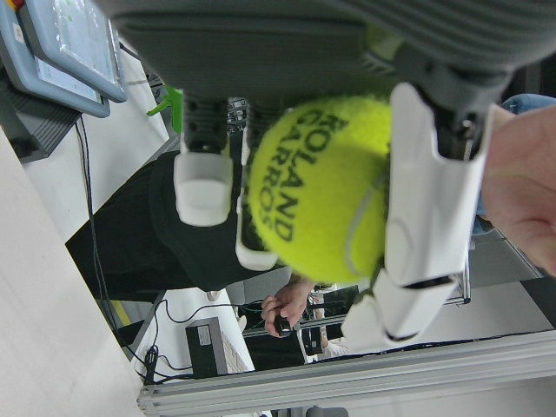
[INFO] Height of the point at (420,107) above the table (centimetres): 42.1
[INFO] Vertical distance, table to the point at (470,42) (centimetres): 42.6
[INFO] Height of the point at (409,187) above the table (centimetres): 41.8
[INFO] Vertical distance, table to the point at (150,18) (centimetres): 37.5
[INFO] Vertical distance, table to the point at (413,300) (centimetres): 41.6
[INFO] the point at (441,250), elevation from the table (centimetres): 42.3
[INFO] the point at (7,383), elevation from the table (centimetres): 0.0
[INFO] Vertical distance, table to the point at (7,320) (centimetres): 0.0
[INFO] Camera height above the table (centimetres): 40.6
